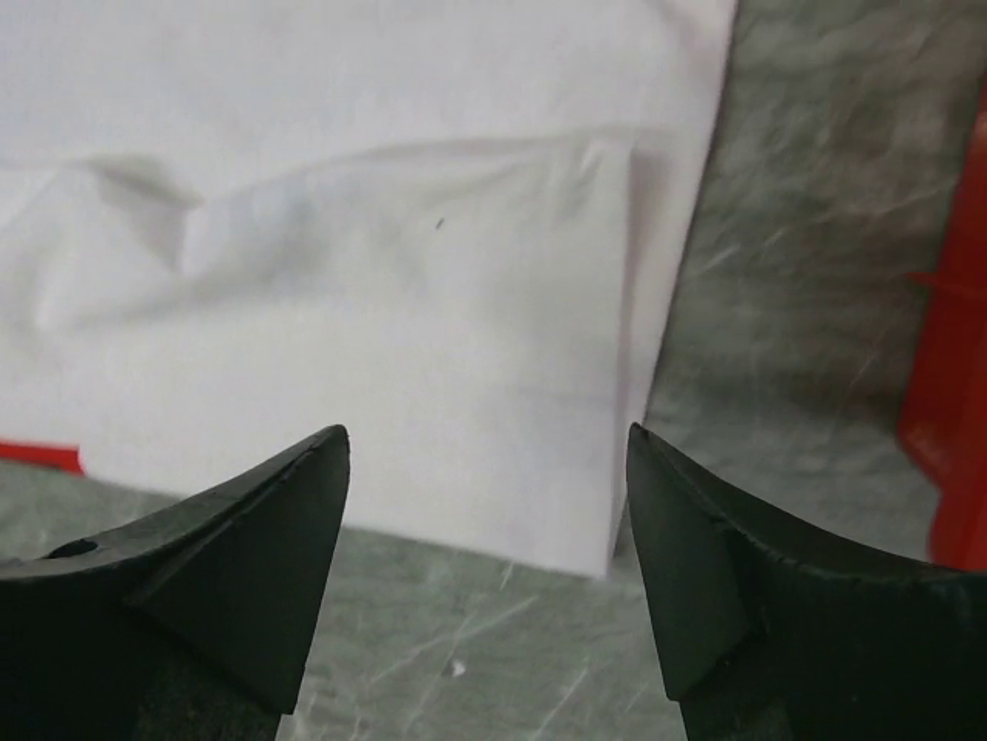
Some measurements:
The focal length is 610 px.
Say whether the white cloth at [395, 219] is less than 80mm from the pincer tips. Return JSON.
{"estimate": false}
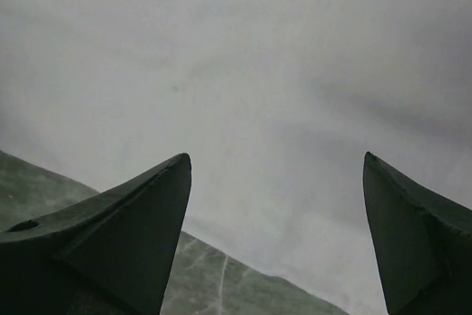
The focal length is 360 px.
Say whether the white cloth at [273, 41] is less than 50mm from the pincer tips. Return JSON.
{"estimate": false}
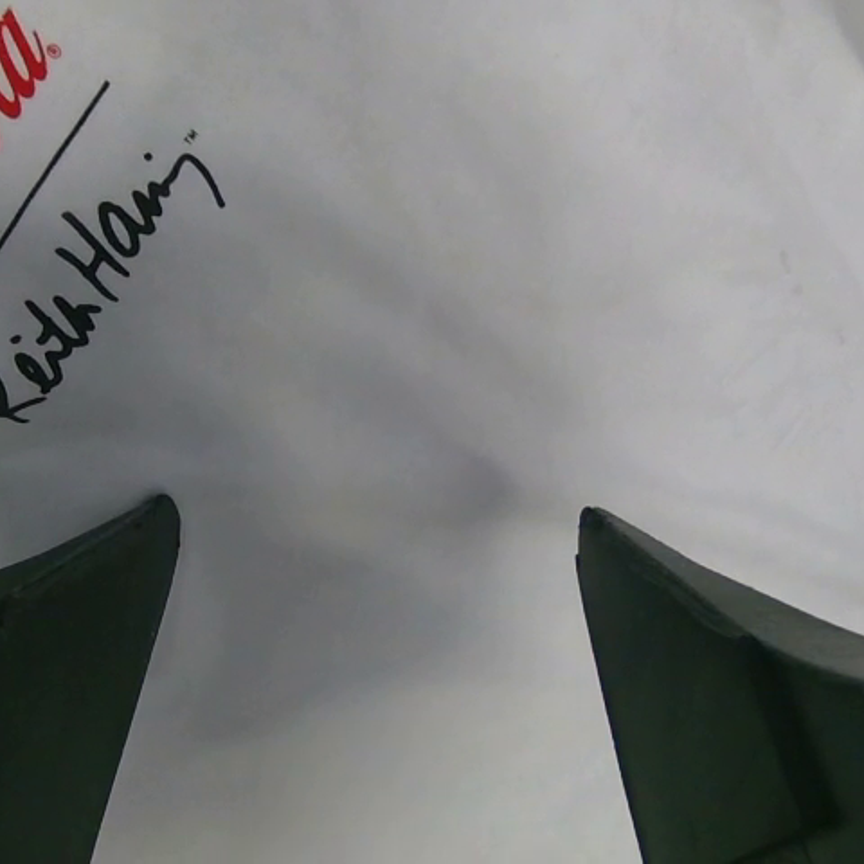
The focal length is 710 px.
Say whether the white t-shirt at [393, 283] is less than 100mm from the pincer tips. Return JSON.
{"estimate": true}
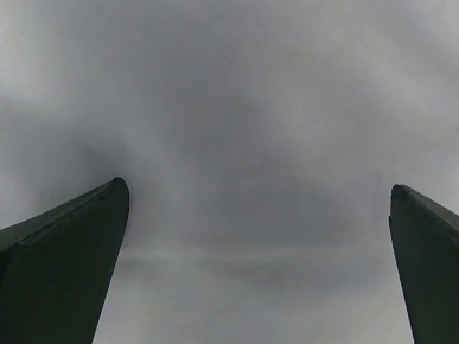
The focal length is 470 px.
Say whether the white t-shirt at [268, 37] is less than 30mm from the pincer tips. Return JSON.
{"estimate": false}
